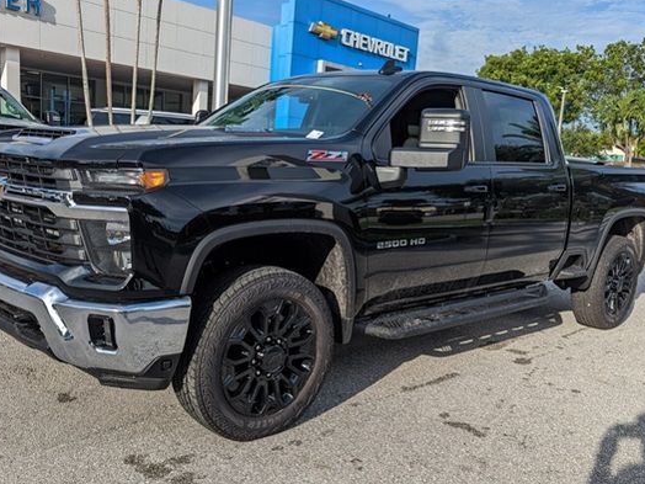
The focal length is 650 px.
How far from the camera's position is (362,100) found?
13.2ft

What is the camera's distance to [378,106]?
3.90 m

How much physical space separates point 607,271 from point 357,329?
10.4 ft

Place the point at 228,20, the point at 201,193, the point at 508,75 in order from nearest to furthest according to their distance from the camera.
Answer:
the point at 201,193 < the point at 228,20 < the point at 508,75

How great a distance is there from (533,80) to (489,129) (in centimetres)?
4782

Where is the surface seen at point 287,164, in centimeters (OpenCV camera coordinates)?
(-18, -39, 331)

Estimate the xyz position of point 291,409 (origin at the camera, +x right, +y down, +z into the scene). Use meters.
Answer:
(-0.17, 0.89, 3.45)

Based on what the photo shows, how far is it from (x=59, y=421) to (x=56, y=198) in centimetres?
124

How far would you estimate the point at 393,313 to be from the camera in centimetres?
413

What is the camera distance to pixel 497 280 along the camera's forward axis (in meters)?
4.84

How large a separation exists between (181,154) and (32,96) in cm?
2510

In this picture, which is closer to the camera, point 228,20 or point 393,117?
point 393,117

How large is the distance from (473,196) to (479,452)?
1.68m

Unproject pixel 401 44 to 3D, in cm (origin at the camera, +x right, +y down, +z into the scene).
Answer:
(343, -852, 2817)

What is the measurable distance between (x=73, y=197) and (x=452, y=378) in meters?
2.79

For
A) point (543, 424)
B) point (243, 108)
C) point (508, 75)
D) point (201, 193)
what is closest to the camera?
point (201, 193)

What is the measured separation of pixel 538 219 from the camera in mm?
4943

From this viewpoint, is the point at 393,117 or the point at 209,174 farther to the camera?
the point at 393,117

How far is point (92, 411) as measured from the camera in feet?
11.6

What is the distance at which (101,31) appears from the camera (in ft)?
72.3

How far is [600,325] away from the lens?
6.08m

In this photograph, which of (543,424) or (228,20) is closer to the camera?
(543,424)

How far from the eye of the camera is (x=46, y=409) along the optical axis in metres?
3.54
